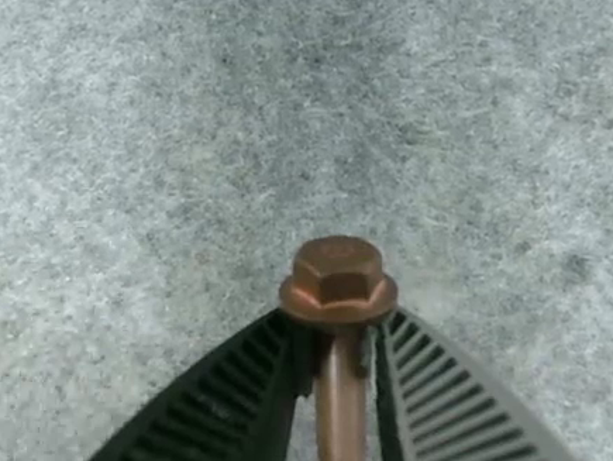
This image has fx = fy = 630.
Which sits in front relative to the camera, the surface at (x=361, y=408) or the surface at (x=90, y=389)?
The surface at (x=361, y=408).
From the camera, how far is the surface at (x=100, y=222)?
Approx. 19.0 centimetres.
Could you estimate how far the surface at (x=140, y=9) is from the camera?
Approx. 18.7 centimetres.
Tell me the distance between the camera and the surface at (x=47, y=176).
Approx. 19.2 centimetres.
the depth at the surface at (x=612, y=119)?
Approx. 16.8 centimetres.
depth of the surface at (x=283, y=128)
Approx. 18.2 centimetres.
Now find how far the surface at (x=47, y=176) is from the surface at (x=361, y=408).
Approx. 11.9 centimetres.
What's the length of the vector from the surface at (x=612, y=119) to the surface at (x=100, y=222)?
Approx. 14.7 centimetres.
